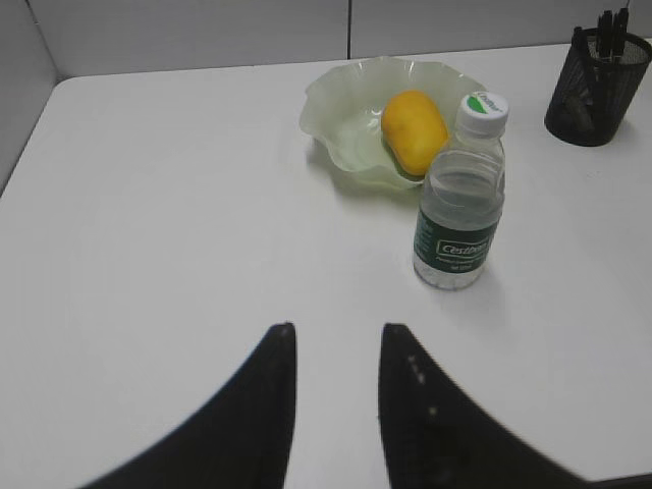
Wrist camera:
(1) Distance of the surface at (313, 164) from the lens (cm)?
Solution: It's 55 cm away.
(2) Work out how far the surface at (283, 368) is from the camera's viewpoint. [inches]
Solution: The depth is 4 in.
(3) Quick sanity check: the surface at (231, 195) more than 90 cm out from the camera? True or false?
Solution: false
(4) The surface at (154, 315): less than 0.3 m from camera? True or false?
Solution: false
